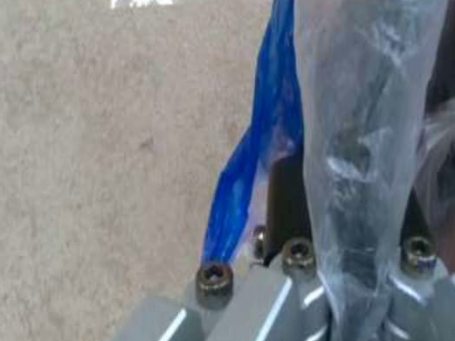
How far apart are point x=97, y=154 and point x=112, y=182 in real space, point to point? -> 26 millimeters
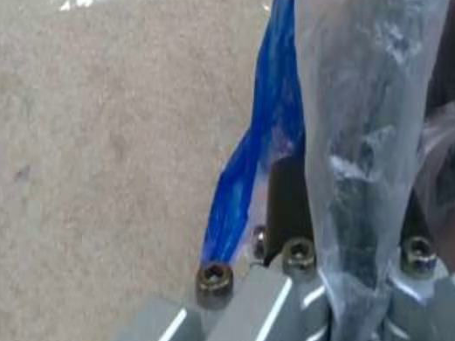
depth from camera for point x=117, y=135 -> Close to 433 millimeters.
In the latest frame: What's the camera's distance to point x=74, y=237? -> It's roughly 431 millimeters from the lens.
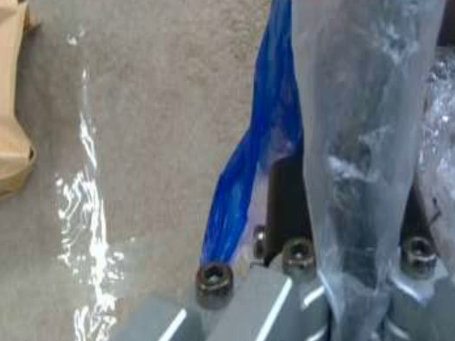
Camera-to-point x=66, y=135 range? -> Approximately 450 millimeters.
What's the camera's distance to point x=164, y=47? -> Around 455 millimeters.
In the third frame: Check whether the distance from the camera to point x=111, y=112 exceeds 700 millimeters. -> Nope
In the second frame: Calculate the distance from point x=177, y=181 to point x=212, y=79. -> Around 84 millimeters, point to point.
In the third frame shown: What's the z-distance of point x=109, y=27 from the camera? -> Its depth is about 454 millimeters.
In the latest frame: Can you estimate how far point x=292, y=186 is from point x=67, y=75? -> Close to 385 millimeters.
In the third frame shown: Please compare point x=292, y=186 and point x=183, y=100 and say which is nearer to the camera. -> It looks like point x=292, y=186 is nearer.
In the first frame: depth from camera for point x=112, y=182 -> The depth is 464 millimeters.
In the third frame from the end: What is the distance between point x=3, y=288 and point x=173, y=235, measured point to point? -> roughly 176 millimeters
